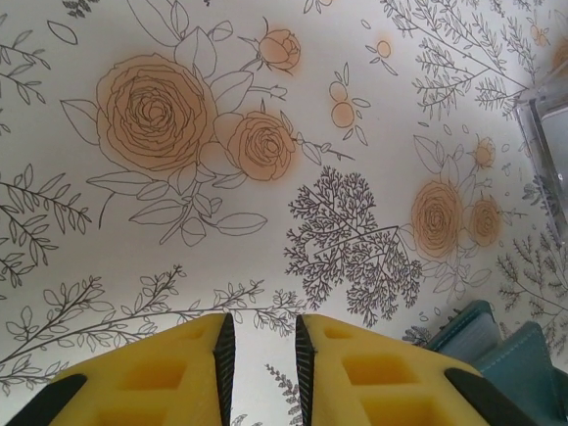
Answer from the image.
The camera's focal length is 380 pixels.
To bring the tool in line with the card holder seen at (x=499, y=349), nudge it right.
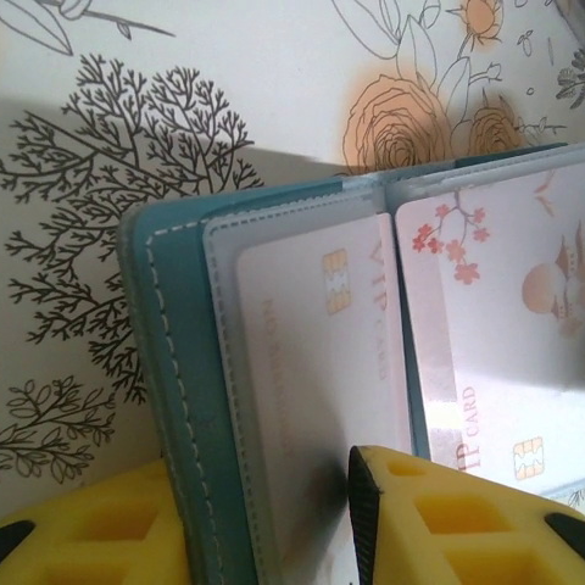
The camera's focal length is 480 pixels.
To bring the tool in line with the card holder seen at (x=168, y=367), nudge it left.
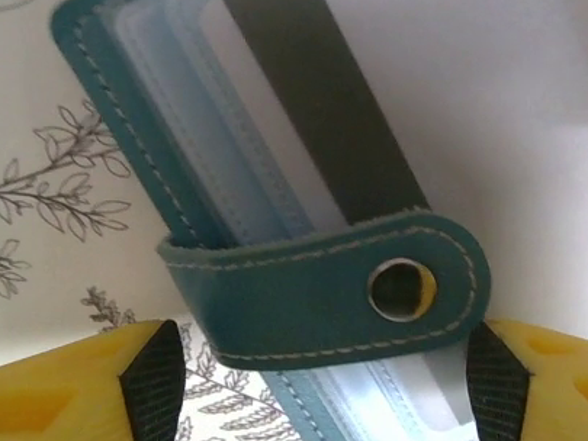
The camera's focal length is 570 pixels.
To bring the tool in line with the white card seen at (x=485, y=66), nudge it right.
